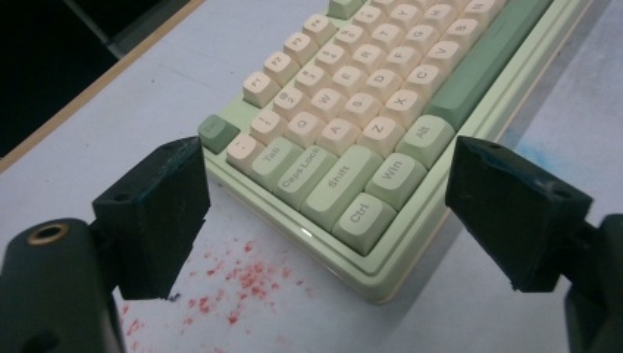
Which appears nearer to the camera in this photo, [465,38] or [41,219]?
[465,38]

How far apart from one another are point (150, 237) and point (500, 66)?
16.4cm

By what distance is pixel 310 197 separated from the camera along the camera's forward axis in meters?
0.140

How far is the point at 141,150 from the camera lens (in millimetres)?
264

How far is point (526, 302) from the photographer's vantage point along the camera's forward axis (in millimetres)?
117

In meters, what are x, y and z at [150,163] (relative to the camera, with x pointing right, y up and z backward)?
(-0.043, 0.003, -0.084)

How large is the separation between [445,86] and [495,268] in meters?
0.084

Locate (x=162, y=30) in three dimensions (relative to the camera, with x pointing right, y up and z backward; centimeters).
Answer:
(-21.2, 20.9, -45.3)

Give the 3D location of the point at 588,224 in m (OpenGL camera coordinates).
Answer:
(0.061, -0.010, -0.069)

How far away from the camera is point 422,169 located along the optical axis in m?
0.135

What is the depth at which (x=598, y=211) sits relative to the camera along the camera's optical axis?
12.4 centimetres

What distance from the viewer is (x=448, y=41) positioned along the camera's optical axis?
16.3 centimetres

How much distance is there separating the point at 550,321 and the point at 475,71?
10.8cm

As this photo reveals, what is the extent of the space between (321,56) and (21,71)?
67.24 inches

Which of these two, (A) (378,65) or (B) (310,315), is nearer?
(B) (310,315)

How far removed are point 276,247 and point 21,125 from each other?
1817mm

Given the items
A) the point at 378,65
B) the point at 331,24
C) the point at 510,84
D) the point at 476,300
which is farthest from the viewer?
the point at 331,24

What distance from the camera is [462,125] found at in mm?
145

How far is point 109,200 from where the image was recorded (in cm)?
6.8

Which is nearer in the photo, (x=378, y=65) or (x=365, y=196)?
(x=365, y=196)

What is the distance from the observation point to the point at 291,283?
0.153 metres

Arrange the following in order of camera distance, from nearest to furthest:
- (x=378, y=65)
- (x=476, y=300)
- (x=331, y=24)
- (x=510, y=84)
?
(x=476, y=300), (x=510, y=84), (x=378, y=65), (x=331, y=24)
